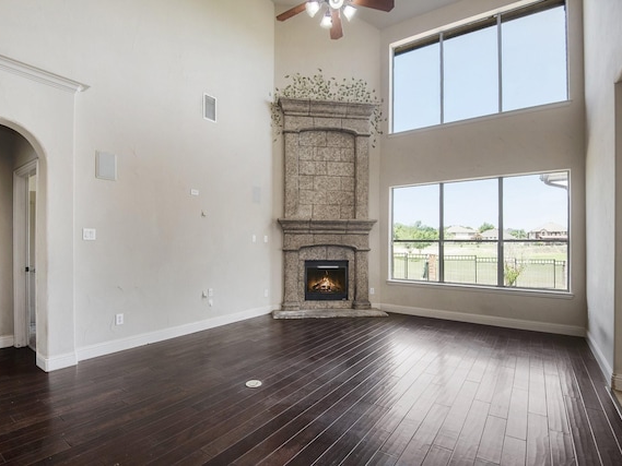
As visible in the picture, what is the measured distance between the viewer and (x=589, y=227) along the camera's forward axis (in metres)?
4.21

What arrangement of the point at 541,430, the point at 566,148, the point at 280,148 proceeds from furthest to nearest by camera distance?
the point at 280,148, the point at 566,148, the point at 541,430

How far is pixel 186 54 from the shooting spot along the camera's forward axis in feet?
14.5

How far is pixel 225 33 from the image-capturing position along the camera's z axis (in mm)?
4991

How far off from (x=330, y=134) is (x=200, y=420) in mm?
4953

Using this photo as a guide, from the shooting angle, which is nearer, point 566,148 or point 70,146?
point 70,146

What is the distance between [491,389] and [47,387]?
3.81 meters

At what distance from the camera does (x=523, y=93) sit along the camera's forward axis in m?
5.12

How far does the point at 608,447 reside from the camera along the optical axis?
2.12 m

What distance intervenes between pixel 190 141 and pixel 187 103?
516 mm

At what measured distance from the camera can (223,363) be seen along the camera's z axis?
3.36m

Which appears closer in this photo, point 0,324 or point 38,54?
point 38,54

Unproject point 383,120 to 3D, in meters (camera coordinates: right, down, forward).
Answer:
(1.31, -2.06, 6.11)

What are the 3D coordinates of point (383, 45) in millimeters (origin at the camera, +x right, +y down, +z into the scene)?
(1322, -3473, 6161)

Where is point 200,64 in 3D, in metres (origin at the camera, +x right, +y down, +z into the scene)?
(-1.57, -2.39, 4.63)

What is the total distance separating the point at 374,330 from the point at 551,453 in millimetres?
2771

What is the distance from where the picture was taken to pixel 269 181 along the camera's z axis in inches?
227

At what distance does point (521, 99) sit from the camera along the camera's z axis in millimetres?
5113

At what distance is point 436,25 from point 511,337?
511cm

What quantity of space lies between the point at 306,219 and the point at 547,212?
3.57 metres

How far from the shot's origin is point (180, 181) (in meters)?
4.36

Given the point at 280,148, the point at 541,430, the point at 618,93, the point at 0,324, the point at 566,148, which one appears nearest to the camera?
the point at 541,430
